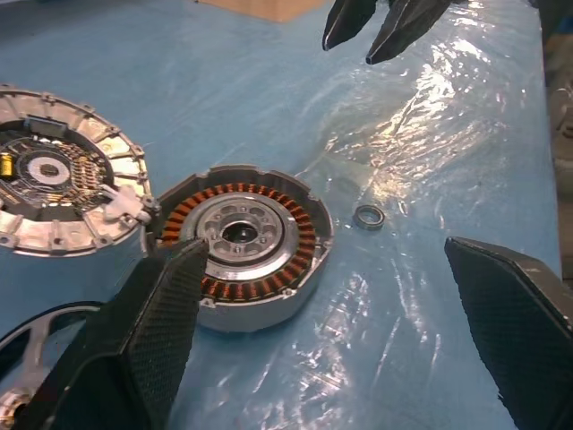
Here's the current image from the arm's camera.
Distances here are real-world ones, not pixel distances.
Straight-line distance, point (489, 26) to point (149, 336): 30 inches.
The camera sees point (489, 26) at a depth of 24 inches.
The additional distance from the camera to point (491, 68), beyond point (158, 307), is 16 inches.
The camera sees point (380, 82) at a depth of 16 inches.
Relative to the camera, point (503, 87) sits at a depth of 17 inches.
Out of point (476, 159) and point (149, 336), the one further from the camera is point (476, 159).
